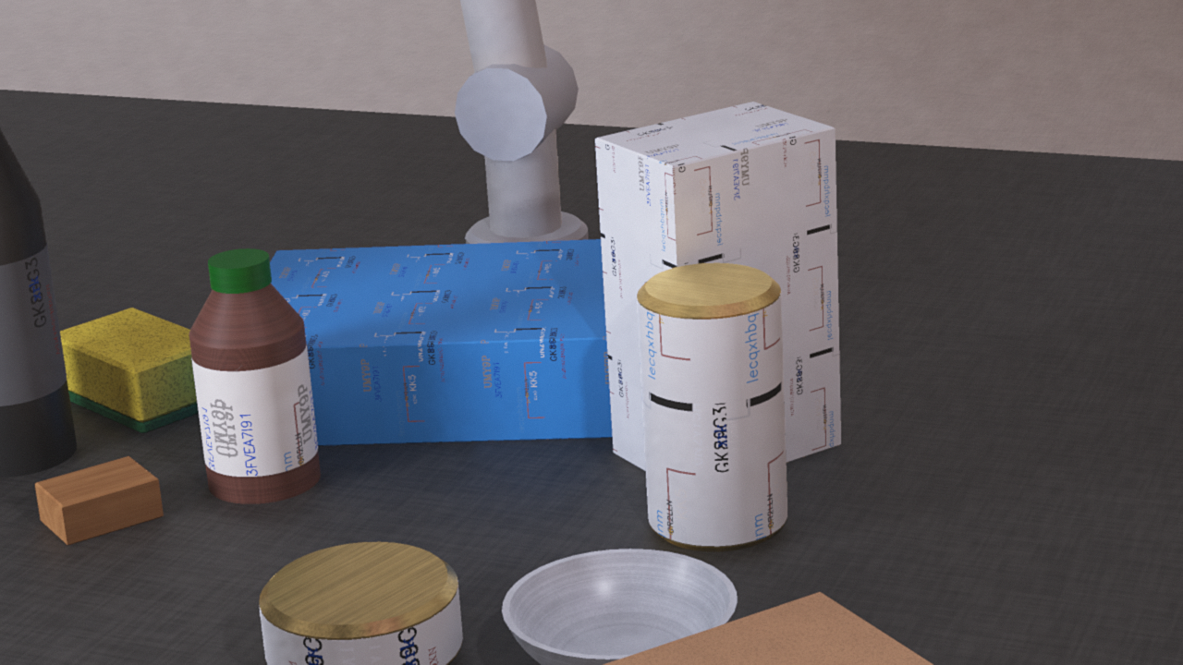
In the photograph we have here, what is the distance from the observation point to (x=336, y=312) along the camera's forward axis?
1.229 metres

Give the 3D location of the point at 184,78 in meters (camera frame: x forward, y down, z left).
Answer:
(4.660, -0.518, 0.832)

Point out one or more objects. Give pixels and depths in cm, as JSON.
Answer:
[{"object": "can", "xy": [713, 405], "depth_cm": 102.9}, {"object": "box", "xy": [453, 341], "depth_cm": 117.8}]

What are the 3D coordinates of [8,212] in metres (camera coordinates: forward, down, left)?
(1.145, -0.060, 0.293)

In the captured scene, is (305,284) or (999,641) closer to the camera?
(999,641)

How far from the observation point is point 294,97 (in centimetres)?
446.9

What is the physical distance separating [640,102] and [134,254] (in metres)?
2.820

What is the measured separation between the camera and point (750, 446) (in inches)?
40.95

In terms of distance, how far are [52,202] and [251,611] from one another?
0.696 meters

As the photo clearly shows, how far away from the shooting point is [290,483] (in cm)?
114.1

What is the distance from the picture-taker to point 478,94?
1.362m

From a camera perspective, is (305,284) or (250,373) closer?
(250,373)

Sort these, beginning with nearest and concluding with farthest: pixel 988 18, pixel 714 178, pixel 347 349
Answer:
pixel 714 178 < pixel 347 349 < pixel 988 18

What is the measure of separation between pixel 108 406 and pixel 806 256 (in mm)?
400

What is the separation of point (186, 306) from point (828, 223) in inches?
18.81

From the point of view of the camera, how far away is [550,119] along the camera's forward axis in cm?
136.4

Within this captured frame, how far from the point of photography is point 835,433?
1.160 metres

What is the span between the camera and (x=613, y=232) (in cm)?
111.9
